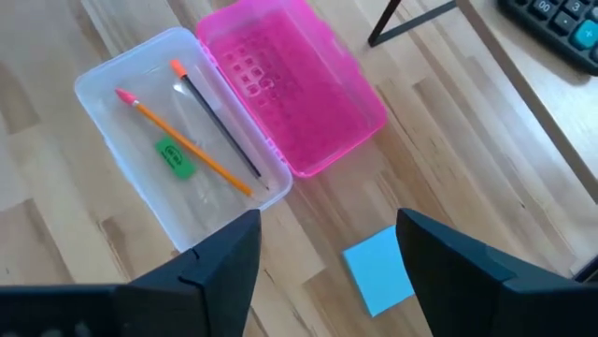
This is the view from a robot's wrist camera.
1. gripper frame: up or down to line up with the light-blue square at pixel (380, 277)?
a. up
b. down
b
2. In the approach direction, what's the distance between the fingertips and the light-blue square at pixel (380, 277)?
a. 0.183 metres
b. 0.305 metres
a
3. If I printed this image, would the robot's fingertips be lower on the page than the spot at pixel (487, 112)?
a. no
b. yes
b
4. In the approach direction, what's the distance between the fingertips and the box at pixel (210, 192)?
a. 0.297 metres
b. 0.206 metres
b
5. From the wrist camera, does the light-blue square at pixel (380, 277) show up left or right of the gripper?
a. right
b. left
a
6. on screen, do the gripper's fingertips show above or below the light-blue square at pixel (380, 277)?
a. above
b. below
a
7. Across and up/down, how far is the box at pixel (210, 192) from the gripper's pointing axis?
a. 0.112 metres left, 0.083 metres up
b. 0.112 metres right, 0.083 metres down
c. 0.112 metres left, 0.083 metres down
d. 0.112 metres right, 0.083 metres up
c
